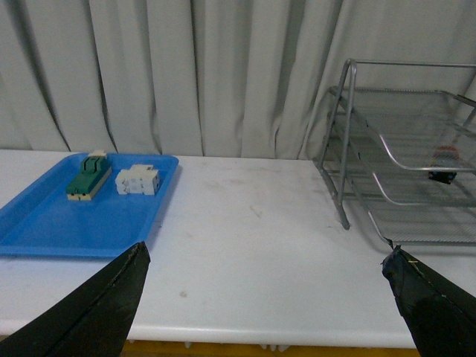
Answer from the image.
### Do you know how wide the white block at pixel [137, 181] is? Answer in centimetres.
8 cm wide.

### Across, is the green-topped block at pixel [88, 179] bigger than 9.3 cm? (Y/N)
N

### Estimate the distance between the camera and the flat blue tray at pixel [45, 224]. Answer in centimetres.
The depth is 52 cm.

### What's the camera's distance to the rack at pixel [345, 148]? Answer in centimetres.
Around 53 cm.

